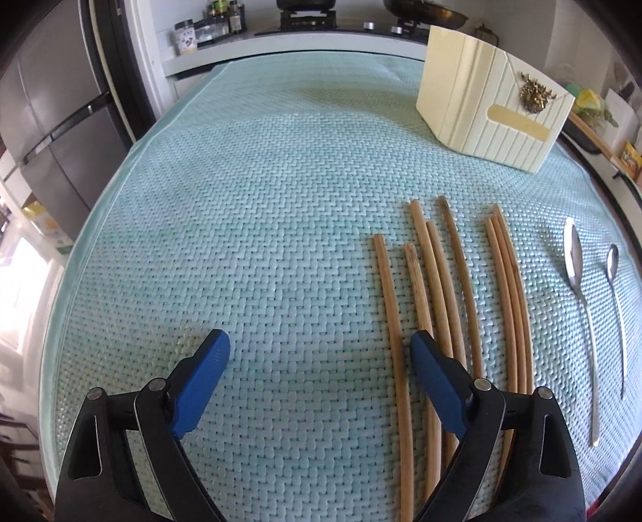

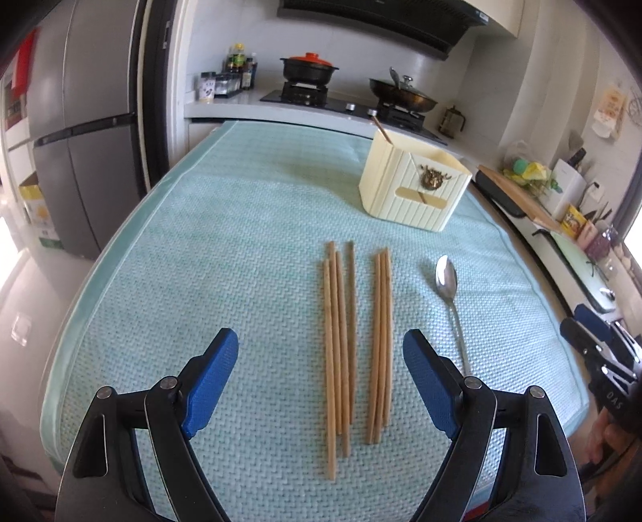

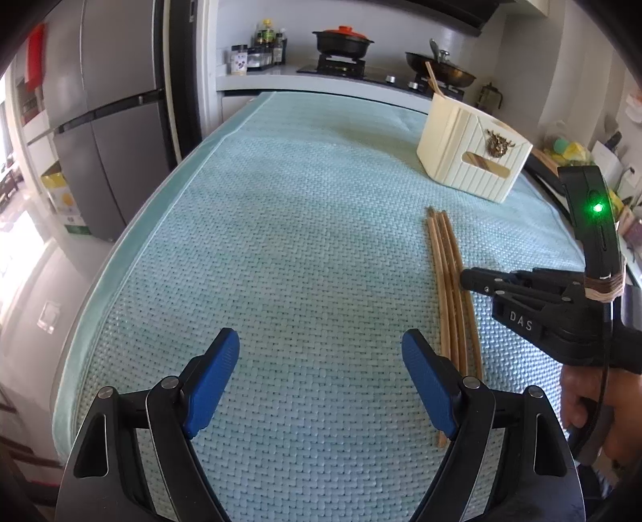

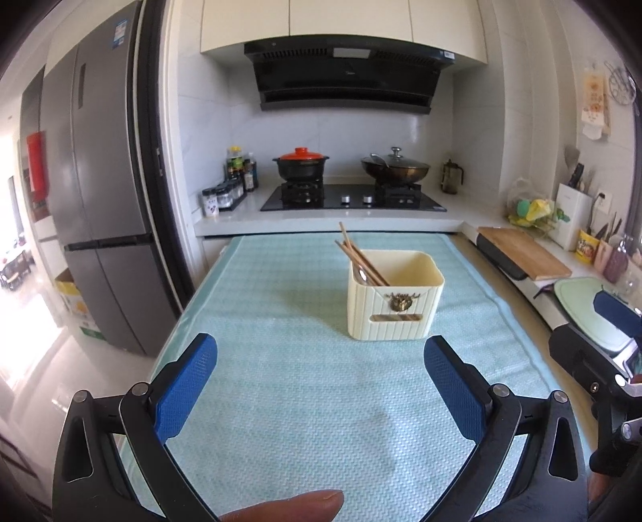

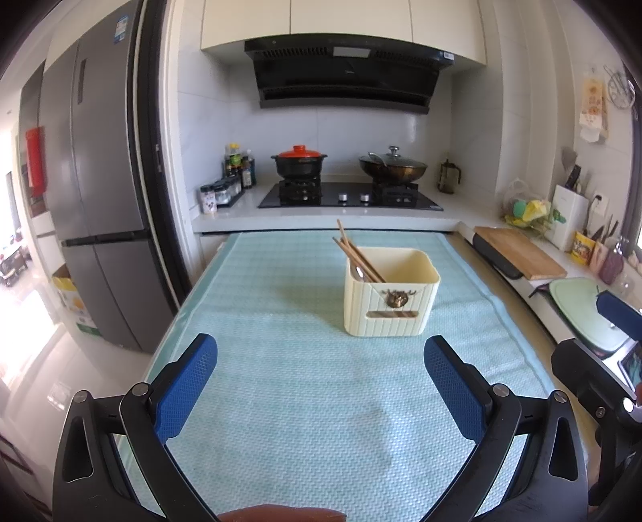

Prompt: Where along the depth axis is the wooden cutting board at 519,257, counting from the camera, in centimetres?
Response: around 53.8 cm

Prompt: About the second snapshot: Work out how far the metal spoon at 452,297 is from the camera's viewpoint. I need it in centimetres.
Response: around 29.6 cm

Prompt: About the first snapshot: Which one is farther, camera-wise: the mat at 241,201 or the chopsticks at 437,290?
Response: the mat

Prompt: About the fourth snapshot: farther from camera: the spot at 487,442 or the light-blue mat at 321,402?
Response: the light-blue mat at 321,402

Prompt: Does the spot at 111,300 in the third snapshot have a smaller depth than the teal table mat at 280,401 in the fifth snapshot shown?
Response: yep

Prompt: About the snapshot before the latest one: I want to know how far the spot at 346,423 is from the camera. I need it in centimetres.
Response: around 29.8 cm

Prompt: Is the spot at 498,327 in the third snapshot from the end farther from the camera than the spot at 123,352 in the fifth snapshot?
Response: nope

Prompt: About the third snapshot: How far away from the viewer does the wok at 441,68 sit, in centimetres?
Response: around 62.1 cm

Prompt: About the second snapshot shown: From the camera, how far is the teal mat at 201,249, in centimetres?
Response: around 27.2 cm

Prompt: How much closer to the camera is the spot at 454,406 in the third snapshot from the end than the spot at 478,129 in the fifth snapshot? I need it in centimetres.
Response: 81.1 cm

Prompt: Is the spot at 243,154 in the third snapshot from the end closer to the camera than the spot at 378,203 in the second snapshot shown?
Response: yep

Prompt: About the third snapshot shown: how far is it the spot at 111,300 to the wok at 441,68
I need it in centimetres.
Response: around 109.9 cm

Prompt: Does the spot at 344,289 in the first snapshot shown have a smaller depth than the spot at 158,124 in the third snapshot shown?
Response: yep

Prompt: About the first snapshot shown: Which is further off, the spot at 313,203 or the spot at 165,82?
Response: the spot at 165,82

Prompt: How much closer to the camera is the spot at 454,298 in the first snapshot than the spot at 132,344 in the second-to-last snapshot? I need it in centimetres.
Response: 102.3 cm

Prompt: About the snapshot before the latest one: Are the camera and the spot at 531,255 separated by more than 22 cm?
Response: yep

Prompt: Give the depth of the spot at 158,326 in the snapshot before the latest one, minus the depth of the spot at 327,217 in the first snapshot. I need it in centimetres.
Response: 87.6 cm

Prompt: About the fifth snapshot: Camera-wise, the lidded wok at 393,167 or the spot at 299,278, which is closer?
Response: the spot at 299,278

